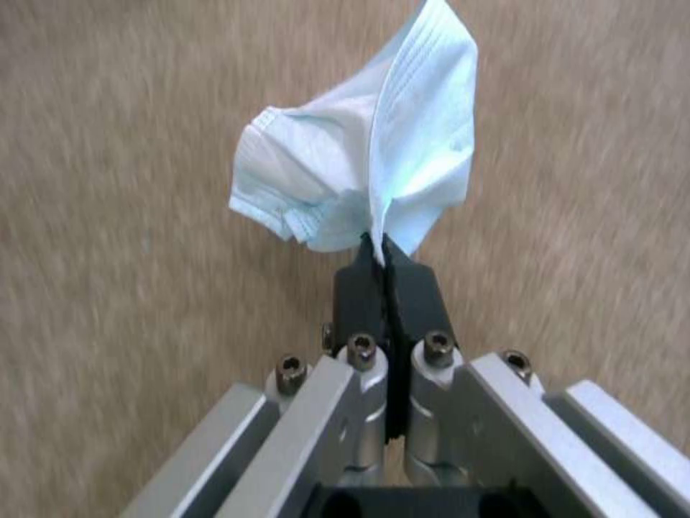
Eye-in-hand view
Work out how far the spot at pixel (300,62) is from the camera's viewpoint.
0.248 m
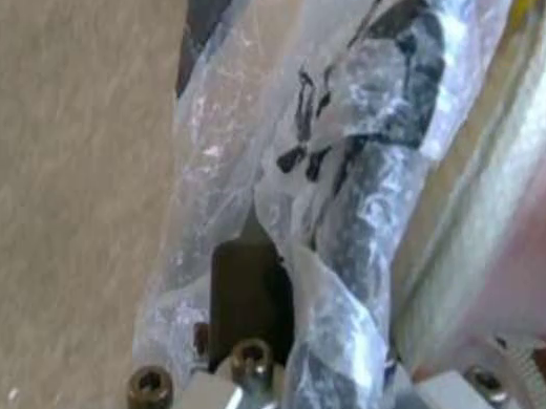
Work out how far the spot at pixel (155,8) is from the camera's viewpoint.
0.500 m
